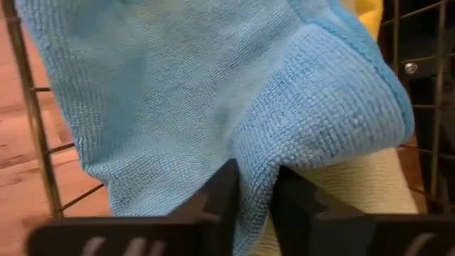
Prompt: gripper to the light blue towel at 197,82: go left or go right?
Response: Left!

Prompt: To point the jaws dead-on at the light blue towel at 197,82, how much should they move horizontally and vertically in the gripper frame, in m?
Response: Move the gripper 0.03 m left and 0.03 m up.

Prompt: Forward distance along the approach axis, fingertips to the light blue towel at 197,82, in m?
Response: Looks like 0.04 m.

